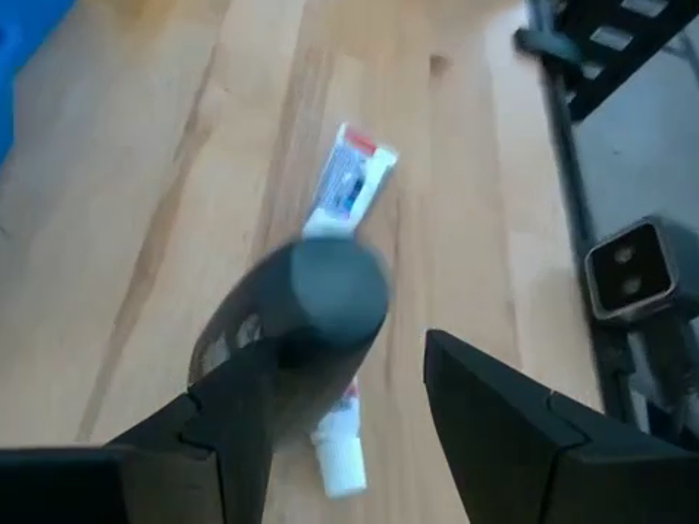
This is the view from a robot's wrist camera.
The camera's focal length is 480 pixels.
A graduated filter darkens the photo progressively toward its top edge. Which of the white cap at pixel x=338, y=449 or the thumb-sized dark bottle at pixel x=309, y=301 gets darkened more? the thumb-sized dark bottle
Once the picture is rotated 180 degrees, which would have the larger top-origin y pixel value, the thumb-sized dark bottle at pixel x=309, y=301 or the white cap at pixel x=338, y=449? the thumb-sized dark bottle
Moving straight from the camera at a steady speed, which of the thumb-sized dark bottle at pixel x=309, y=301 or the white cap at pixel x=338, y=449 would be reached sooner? the thumb-sized dark bottle
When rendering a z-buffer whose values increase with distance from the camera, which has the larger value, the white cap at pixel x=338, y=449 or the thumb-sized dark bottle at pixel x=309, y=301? the white cap
